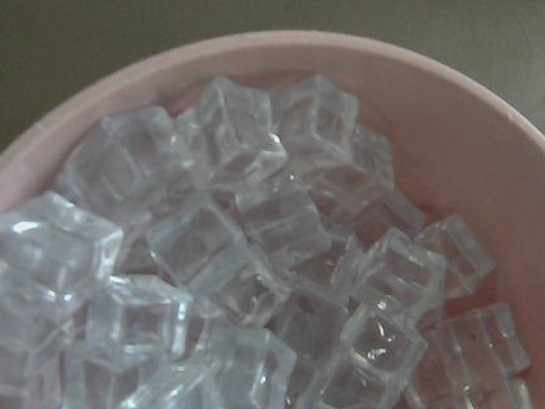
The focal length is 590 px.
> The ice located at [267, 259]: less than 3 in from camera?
no
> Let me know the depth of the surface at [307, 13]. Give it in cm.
24.9 cm from the camera.
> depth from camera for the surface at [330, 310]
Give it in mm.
Close to 208 mm.
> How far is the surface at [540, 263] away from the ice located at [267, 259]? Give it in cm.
I get 9.1 cm.
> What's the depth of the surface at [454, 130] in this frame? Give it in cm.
Looks like 18.1 cm.
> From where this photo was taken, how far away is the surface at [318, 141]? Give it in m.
Its depth is about 0.173 m.
